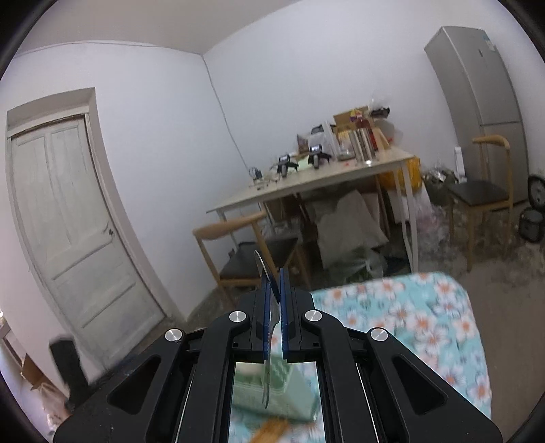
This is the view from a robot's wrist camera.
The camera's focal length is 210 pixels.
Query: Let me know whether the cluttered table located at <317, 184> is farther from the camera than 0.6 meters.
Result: yep
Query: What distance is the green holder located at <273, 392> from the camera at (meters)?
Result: ~0.19 meters
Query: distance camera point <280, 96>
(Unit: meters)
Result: ~2.01 meters
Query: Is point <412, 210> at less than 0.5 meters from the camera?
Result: nope
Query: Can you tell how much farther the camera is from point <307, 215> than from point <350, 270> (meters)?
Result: ~0.60 meters
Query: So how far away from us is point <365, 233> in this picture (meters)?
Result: ~1.45 meters
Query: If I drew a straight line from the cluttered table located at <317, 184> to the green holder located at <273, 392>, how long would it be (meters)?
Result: ~0.89 meters
